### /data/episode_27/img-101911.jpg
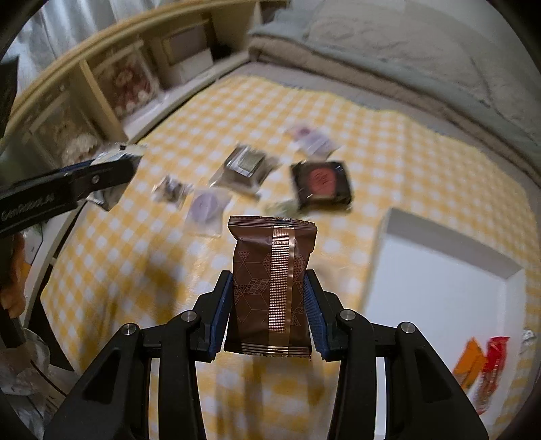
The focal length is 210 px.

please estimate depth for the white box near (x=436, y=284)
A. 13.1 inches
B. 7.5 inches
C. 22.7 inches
B. 7.5 inches
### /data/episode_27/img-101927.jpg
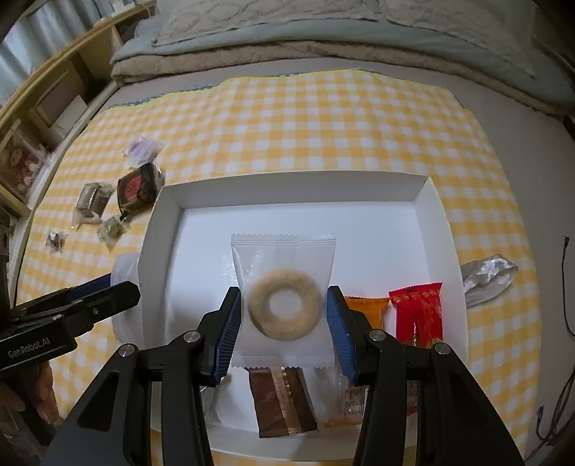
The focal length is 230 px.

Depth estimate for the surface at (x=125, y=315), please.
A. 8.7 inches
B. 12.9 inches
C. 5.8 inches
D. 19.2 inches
C. 5.8 inches
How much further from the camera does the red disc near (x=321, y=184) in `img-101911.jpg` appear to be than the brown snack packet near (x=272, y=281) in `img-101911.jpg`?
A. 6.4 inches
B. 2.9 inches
A. 6.4 inches
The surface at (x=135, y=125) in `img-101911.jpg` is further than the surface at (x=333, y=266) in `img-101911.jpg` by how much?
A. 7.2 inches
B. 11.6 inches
A. 7.2 inches
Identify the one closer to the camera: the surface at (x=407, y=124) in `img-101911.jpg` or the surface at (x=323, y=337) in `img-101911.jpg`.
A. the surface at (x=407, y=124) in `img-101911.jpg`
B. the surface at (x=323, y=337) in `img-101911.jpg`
B. the surface at (x=323, y=337) in `img-101911.jpg`
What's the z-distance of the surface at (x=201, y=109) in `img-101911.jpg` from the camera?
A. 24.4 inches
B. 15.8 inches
B. 15.8 inches
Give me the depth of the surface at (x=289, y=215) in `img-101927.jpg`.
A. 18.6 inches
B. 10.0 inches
B. 10.0 inches
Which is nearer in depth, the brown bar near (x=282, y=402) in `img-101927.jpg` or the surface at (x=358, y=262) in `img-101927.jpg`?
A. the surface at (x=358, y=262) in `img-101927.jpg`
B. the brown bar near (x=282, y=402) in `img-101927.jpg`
B. the brown bar near (x=282, y=402) in `img-101927.jpg`
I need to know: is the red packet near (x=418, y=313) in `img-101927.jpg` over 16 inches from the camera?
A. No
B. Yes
A. No
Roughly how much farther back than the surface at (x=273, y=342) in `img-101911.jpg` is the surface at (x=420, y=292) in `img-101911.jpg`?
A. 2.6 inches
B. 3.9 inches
B. 3.9 inches
